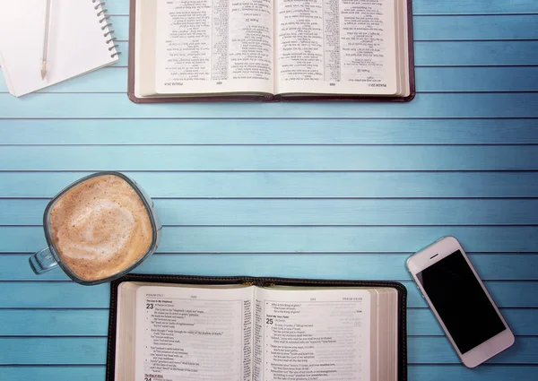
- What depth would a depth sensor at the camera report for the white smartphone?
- 0.610 m.
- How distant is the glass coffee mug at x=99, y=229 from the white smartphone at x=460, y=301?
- 0.349 m.
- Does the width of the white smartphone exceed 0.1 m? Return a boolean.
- False
